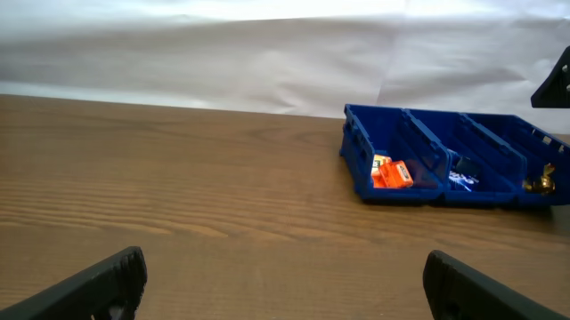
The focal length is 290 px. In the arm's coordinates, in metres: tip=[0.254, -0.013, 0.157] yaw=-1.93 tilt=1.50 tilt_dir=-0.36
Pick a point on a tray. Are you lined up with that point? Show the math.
Tray: pixel (356, 155)
Going straight down, the gripper lands: below the picture
Gap right in the picture ≈ 0.100 m
Gap up in the picture ≈ 0.297 m
Picture right, in the arm's axes = (cos(yaw), sin(yaw)) = (cos(-1.93), sin(-1.93)) = (-0.352, -0.936)
Picture up, in the arm's axes = (-sin(yaw), cos(yaw)) = (0.936, -0.352)
Move = gap right × picture right + gap up × picture up = 0.100 × (-0.352, -0.936) + 0.297 × (0.936, -0.352) = (0.243, -0.198) m
Goal = tip + move = (0.254, -0.013) + (0.243, -0.198) = (0.497, -0.211) m
Distance to move = √(0.243² + (-0.198)²) = 0.313 m
Lined up (within 0.02 m)? 0.313 ≥ 0.02, so no
